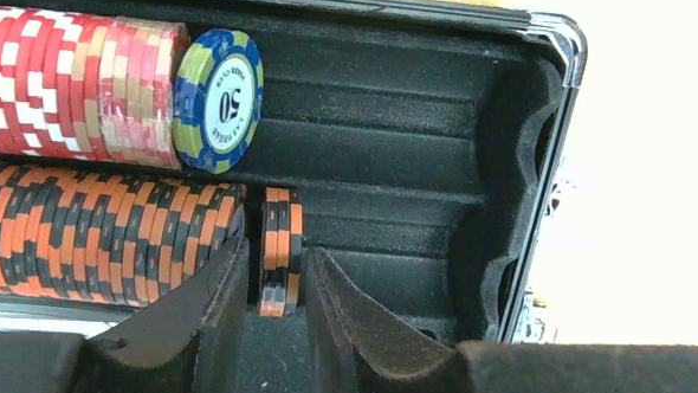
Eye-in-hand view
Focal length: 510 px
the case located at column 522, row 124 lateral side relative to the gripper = right
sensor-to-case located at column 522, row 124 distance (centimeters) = 14.3
